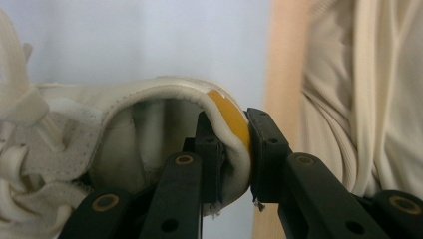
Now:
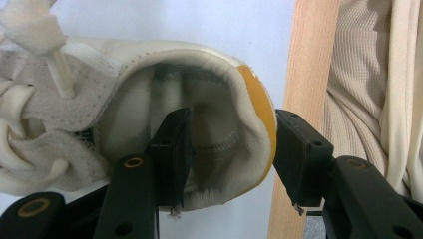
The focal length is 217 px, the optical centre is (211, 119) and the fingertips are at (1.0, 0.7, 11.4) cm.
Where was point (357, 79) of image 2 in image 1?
[328, 84]
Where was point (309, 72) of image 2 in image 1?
[284, 73]
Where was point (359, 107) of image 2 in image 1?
[331, 108]
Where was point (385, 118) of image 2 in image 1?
[353, 118]
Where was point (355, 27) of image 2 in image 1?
[325, 39]
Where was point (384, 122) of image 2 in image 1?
[353, 122]
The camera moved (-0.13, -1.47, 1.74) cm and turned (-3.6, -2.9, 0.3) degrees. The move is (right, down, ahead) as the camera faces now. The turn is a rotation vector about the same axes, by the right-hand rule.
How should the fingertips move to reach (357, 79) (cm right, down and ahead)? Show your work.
In image 1: (328, 84)
Lens distortion: small
Without the rotation = (328, 84) rotated by (3.6, 2.9, -0.3) degrees = (344, 68)
Shift in x = 344 - 357 = -13 px
Pixels from centre = 344 - 211 = 133 px
Depth = (focal length · move right - pixels from centre · move ahead) / shift = (217 · (-0.13) - 133 · 1.74) / (-13) = (-28.21 - 231.42) / (-13) = -259.63 / (-13) = 20.0 cm
Right of the camera ≈ 13.6 cm
Down from the camera ≈ -3.8 cm
Offset = (right, down, depth) - fingertips = (13.6, -3.8, 20.0) - (1.0, 0.7, 11.4) = (12.6, -4.5, 8.6) cm
Between the fingers? no
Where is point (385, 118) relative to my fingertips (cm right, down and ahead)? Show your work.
In image 1: (353, 118)
Lens distortion: small
Without the rotation = (353, 118) rotated by (3.6, 2.9, -0.3) degrees = (370, 103)
Shift in x = 370 - 385 = -15 px
Pixels from centre = 370 - 211 = 159 px
Depth = (focal length · move right - pixels from centre · move ahead) / shift = (217 · (-0.13) - 159 · 1.74) / (-15) = (-28.21 - 276.66) / (-15) = -304.87 / (-15) = 20.3 cm
Right of the camera ≈ 16.4 cm
Down from the camera ≈ -0.2 cm
Offset = (right, down, depth) - fingertips = (16.4, -0.2, 20.3) - (1.0, 0.7, 11.4) = (15.4, -0.9, 8.9) cm
Between the fingers? no
